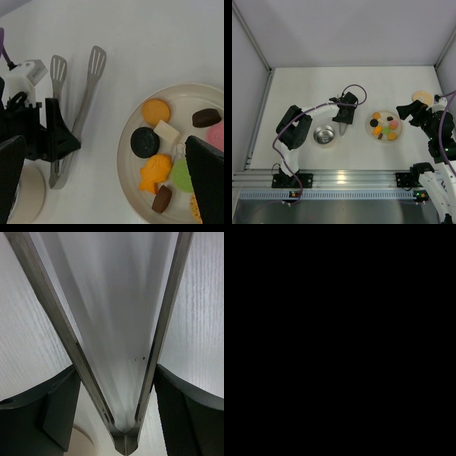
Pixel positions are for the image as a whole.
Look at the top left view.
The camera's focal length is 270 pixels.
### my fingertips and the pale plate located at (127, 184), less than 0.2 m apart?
no

